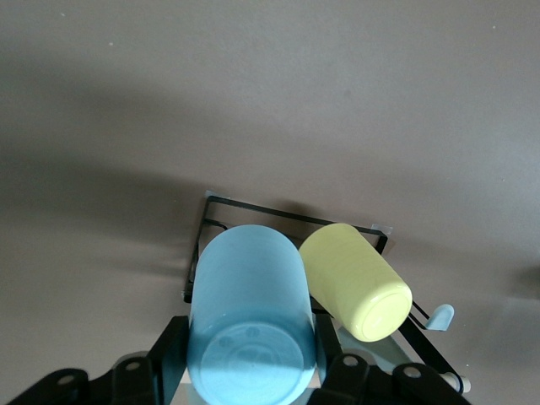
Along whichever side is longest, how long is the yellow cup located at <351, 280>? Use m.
about 0.105 m
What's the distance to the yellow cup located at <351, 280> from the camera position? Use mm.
about 265 mm
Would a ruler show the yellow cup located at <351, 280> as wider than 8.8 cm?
no
